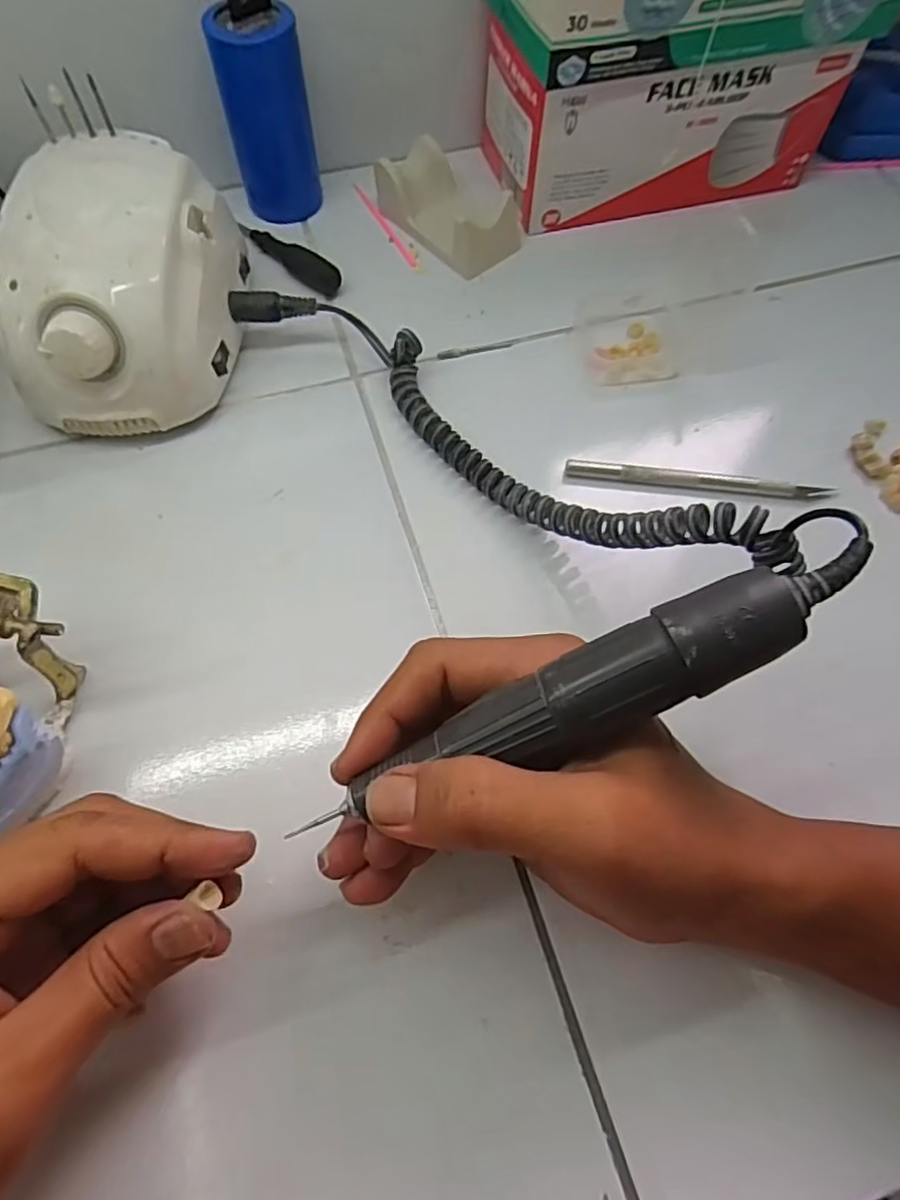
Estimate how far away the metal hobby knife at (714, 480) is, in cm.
33.2
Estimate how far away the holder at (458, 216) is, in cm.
42.3
